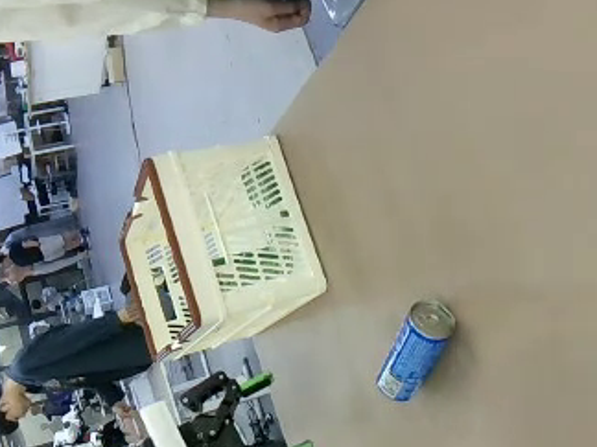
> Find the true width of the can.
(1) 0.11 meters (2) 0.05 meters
2
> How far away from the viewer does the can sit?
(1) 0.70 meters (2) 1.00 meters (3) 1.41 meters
1
